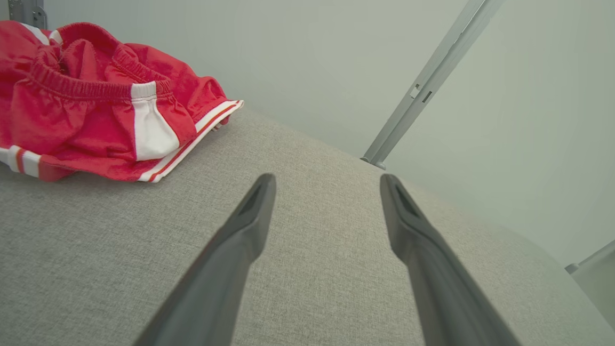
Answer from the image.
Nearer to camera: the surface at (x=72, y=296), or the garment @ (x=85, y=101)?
surface at (x=72, y=296)
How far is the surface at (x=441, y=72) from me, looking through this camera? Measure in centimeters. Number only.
54.4
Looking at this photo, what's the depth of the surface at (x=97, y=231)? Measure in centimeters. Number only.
19.3
